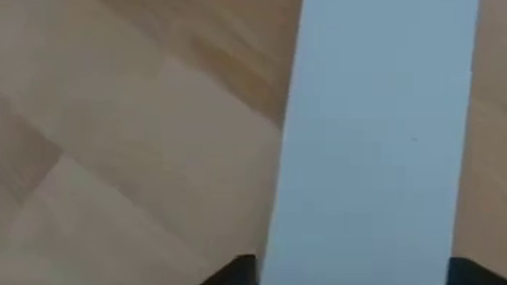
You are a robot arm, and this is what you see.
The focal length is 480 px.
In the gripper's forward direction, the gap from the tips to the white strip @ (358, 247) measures 2.6 centimeters.
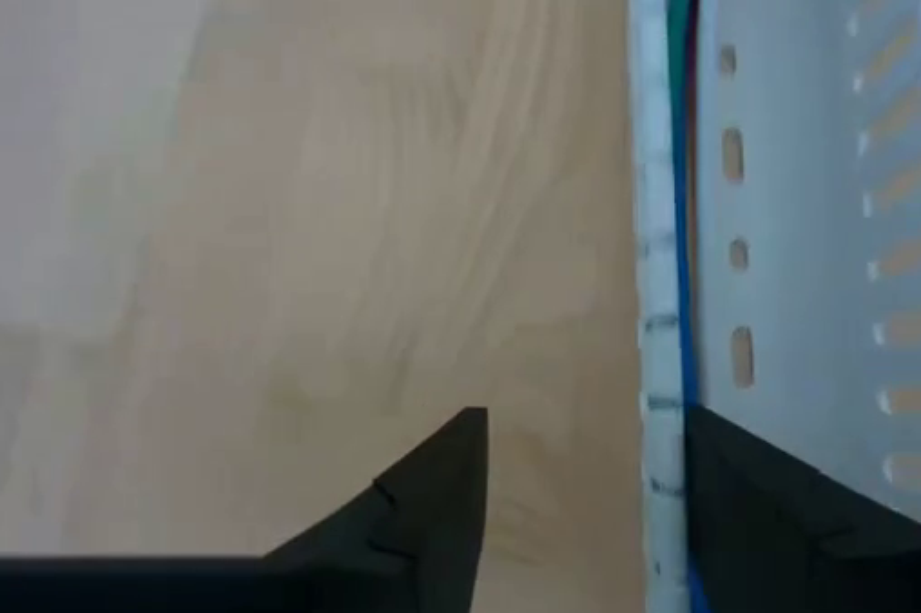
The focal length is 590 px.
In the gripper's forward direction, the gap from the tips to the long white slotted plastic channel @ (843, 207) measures 4.2 centimeters.
